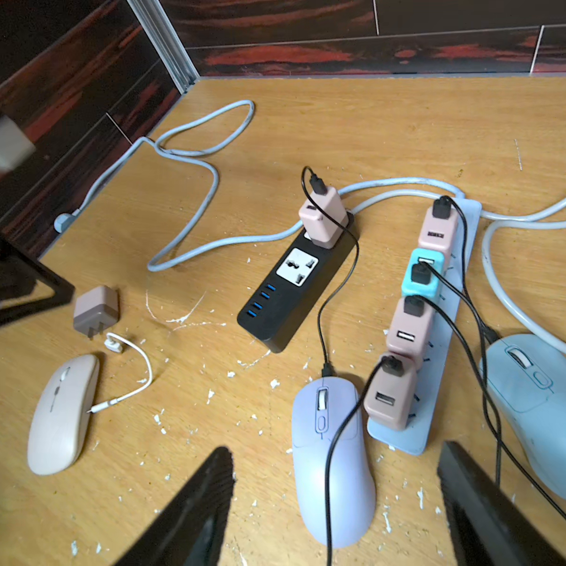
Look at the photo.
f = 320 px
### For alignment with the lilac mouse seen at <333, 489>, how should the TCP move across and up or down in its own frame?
0.002 metres left and 0.133 metres down

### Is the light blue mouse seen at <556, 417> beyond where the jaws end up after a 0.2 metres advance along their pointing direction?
No

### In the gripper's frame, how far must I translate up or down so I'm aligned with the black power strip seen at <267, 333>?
0.087 metres down

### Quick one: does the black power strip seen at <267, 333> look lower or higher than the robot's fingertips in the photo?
Higher

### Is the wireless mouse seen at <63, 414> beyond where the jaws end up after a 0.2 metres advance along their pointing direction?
No

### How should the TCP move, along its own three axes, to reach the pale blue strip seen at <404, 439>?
0.050 metres right, 0.113 metres down and 0.098 metres forward

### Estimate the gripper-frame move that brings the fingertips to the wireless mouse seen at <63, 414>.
0.273 metres left, 0.166 metres down and 0.164 metres forward

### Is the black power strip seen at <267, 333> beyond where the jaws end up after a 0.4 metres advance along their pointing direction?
No

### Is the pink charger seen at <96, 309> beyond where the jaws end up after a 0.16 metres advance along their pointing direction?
Yes

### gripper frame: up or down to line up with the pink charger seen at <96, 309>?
Down

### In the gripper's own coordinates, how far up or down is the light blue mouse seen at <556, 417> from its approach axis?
0.081 metres down

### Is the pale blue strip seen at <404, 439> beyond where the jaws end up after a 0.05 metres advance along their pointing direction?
Yes

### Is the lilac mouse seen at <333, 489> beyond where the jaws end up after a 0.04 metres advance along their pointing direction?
Yes

